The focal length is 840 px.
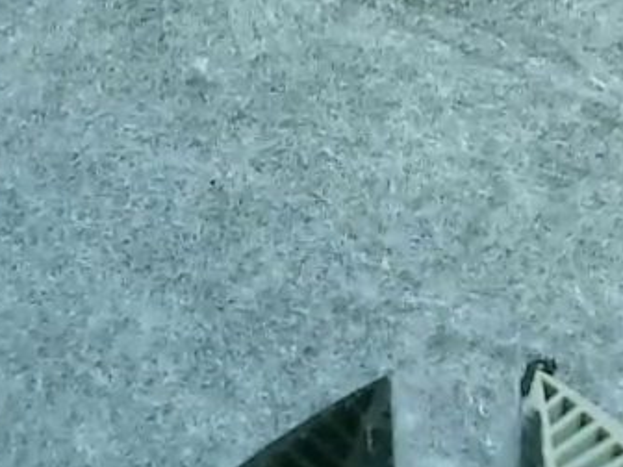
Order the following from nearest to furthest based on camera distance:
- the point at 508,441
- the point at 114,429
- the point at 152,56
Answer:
the point at 508,441 < the point at 114,429 < the point at 152,56

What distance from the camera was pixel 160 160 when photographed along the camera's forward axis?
192mm

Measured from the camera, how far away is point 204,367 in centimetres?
17.5

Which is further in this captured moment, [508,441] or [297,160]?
[297,160]

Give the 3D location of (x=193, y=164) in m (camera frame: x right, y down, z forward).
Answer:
(-0.025, -0.015, 0.189)

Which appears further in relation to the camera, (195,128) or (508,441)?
(195,128)

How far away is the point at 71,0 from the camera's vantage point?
0.209 meters

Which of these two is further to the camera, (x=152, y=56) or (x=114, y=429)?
(x=152, y=56)

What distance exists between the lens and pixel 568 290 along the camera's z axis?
0.529 ft

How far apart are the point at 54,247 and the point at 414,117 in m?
0.083

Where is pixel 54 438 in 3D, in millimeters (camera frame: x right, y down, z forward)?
(-52, 42, 179)

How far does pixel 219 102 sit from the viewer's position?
0.192 meters

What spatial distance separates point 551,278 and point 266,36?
3.33 inches

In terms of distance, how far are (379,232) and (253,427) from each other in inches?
1.86

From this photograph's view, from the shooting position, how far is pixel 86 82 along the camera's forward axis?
20.2cm

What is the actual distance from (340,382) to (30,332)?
68 millimetres

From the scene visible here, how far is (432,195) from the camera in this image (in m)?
0.174

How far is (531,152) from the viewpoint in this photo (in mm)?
171

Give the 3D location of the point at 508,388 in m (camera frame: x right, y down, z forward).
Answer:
(0.038, 0.030, 0.159)

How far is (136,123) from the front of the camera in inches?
7.70

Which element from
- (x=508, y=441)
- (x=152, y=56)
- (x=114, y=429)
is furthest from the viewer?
(x=152, y=56)

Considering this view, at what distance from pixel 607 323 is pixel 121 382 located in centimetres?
10.0

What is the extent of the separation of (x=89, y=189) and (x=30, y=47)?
0.040 meters
